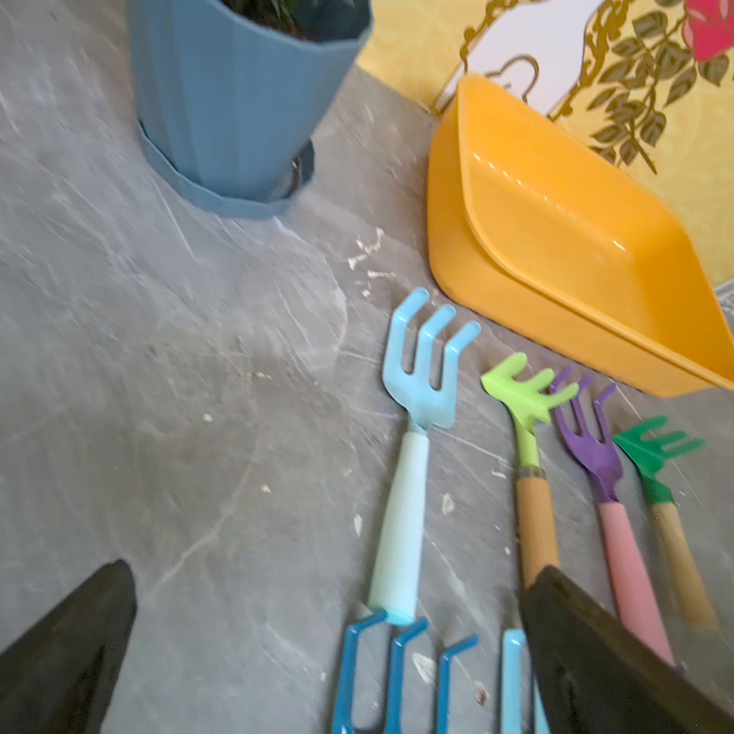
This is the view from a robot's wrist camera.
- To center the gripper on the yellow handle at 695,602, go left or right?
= right
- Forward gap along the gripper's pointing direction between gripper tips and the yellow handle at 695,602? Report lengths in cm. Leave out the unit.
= 13.6
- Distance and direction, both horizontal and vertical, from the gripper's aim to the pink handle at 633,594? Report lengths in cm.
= right by 22.5, down by 18.9
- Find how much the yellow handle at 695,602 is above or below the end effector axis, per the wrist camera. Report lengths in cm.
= down by 21.0
